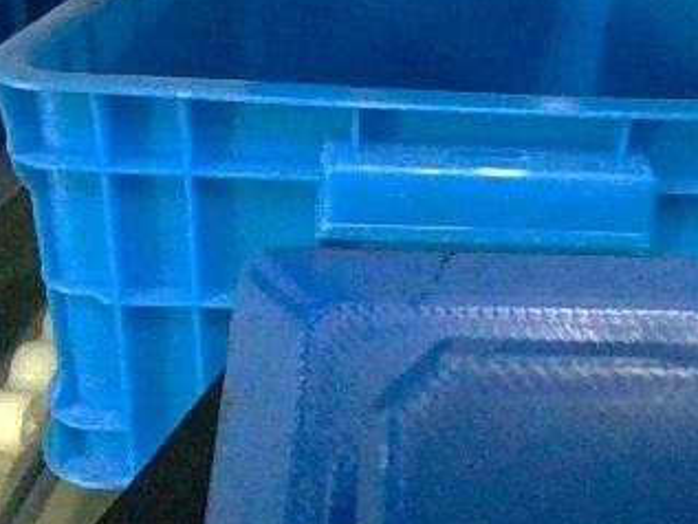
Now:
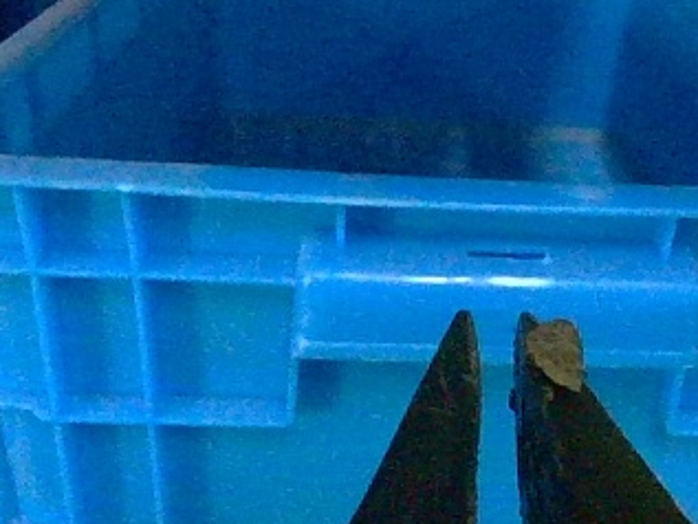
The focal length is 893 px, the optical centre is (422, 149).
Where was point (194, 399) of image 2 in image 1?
[232, 286]
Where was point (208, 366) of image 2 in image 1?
[244, 256]
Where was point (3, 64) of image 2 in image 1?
[68, 16]
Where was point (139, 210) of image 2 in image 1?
[192, 116]
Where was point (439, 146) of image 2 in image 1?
hidden
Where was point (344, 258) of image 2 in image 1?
[359, 155]
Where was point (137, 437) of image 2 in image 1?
[183, 322]
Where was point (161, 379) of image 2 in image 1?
[205, 268]
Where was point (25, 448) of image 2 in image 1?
[87, 333]
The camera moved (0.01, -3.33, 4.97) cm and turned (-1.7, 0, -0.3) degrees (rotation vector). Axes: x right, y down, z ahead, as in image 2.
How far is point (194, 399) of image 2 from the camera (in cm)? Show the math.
Match in image 1: (232, 286)
Lens distortion: small
Without the rotation = (232, 286) rotated by (1.7, 0, 0.3) degrees = (232, 258)
Shift in y = 258 - 399 = -141 px
Pixels from centre = 258 - 149 = 109 px
Depth = (focal length * move down - pixels from centre * move ahead) / shift = (893 * (-3.33) - 109 * 4.97) / (-141) = (-2973.69 - 541.73) / (-141) = -3515.42 / (-141) = 24.9 cm
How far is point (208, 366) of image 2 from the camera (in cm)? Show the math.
Match in image 1: (244, 256)
Lens distortion: small
Without the rotation = (244, 256) rotated by (1.7, 0, 0.3) degrees = (244, 228)
Shift in y = 228 - 366 = -138 px
Pixels from centre = 228 - 149 = 79 px
Depth = (focal length * move down - pixels from centre * move ahead) / shift = (893 * (-3.33) - 79 * 4.97) / (-138) = (-2973.69 - 392.63) / (-138) = -3366.32 / (-138) = 24.4 cm
